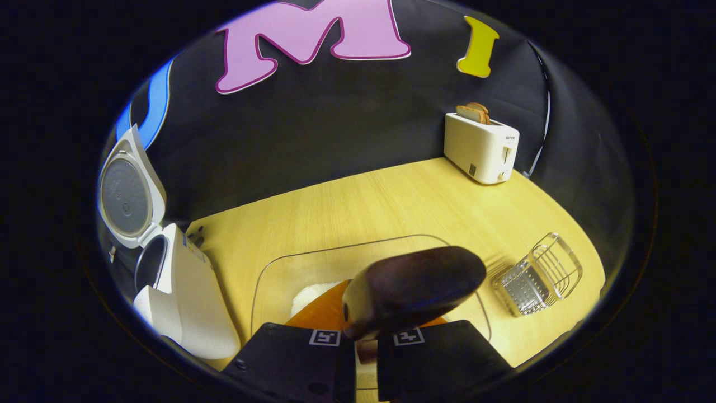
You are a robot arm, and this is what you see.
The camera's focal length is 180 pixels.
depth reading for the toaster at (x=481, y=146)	32.4 cm
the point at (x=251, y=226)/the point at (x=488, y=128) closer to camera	the point at (x=488, y=128)
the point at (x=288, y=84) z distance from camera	22.8 cm
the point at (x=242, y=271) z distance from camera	28.6 cm
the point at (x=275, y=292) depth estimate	24.8 cm
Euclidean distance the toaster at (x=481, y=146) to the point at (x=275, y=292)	53.7 cm
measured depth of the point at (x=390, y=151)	43.8 cm
